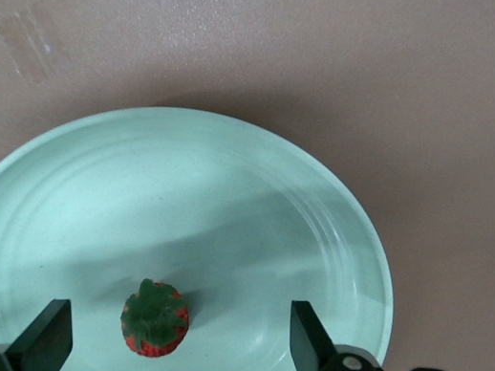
**Question:** Can you tell me the distance from the gripper's fingers to the strawberry at <153, 318> (centimetres)? Number only.
**Answer:** 1.4

